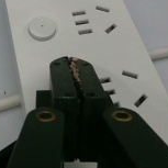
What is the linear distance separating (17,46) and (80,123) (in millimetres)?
49

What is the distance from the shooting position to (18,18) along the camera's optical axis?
0.125m

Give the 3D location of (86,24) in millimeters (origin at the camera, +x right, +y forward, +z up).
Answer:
(1, 119, 30)

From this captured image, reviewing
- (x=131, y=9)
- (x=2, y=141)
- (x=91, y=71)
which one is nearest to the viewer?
(x=91, y=71)

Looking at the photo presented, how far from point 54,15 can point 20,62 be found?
4.2cm

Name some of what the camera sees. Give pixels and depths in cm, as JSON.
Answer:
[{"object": "power strip", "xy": [73, 21], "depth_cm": 12.2}]

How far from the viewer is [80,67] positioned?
9.6cm

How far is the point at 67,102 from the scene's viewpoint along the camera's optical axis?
7.7 centimetres

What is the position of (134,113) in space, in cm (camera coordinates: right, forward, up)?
(1.5, 7.6, -0.9)

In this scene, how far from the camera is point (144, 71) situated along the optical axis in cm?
10.5

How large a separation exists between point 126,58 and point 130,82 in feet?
0.040

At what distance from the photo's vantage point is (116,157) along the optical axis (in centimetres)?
6.6

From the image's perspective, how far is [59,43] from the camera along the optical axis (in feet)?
0.359

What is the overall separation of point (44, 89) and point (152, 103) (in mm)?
42

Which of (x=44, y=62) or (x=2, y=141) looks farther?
(x=2, y=141)

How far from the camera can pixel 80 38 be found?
11.2 cm

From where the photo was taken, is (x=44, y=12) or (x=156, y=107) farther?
(x=44, y=12)

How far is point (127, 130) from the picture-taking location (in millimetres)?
68
